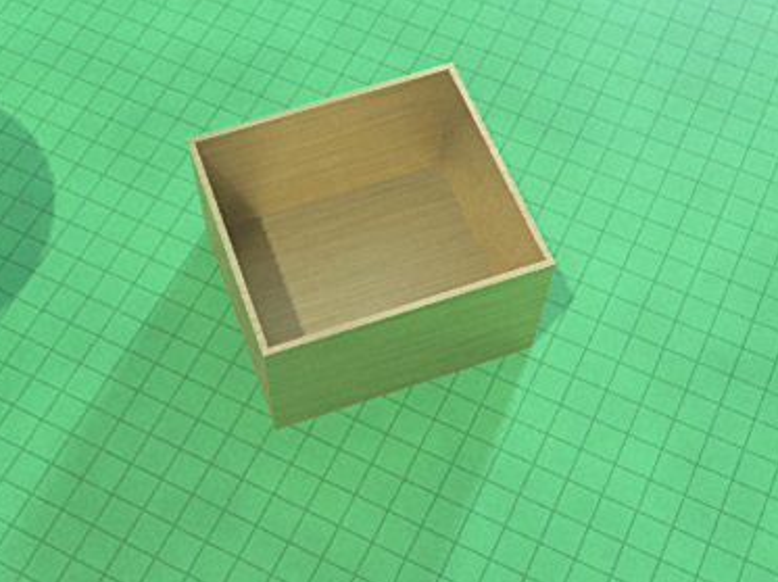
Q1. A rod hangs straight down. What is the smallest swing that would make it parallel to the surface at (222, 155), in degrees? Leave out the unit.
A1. 0

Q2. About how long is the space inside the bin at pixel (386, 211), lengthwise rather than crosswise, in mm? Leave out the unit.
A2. 78

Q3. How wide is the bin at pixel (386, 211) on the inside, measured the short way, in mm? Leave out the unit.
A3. 70

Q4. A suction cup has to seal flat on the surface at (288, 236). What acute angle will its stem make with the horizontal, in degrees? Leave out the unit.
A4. 90

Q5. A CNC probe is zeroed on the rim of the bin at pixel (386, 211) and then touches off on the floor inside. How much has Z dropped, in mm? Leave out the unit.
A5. 47

